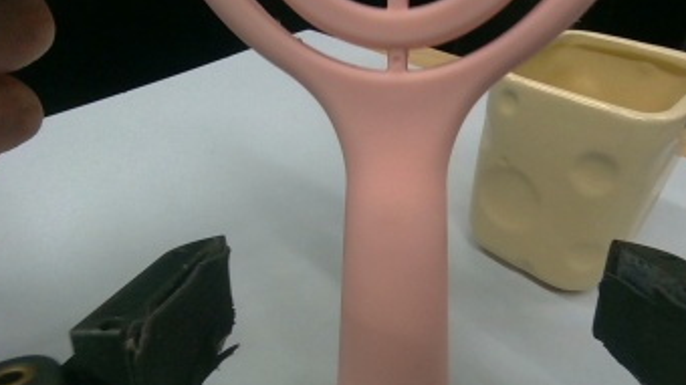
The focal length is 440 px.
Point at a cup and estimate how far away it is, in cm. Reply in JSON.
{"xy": [588, 148], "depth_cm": 18.3}
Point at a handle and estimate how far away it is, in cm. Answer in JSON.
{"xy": [390, 299], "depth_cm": 10.0}
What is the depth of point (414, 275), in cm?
10.0
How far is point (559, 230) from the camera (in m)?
0.214
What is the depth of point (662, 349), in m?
0.075
